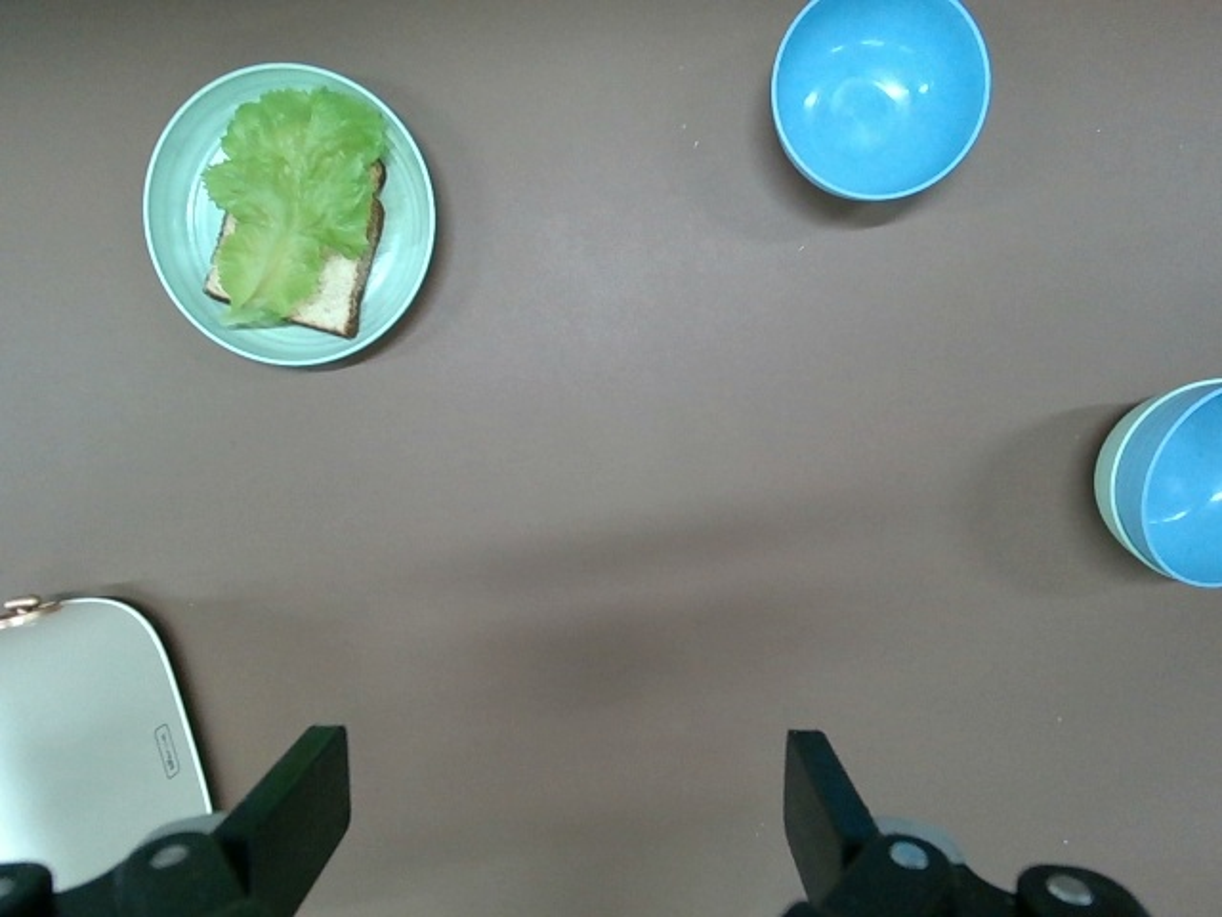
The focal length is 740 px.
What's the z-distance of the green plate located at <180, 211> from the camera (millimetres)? About 515 mm.
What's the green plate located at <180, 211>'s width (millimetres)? About 202 mm.
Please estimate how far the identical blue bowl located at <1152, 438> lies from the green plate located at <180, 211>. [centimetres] About 66.6 cm.
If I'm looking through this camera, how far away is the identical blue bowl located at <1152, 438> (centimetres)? About 46.1 cm.
